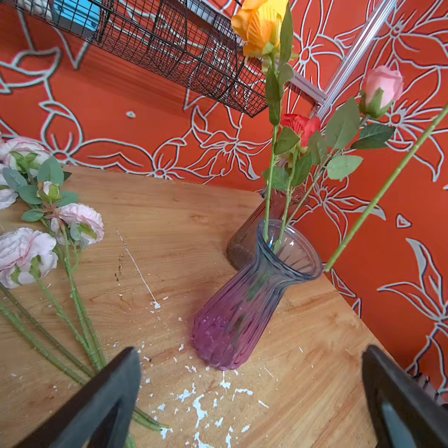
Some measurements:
Query: When shrinking the frame from the right edge only, which survives the crop longest, the pink bloom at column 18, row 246 or the vase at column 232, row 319?
Result: the pink bloom
Query: When swapping the vase and the pink bloom, which object travels toward the left of the frame: the vase or the pink bloom?
Result: the vase
Query: If the items were numbered upward starting from the bottom of the picture, which of the vase or the pink bloom gets the larger number?
Result: the pink bloom
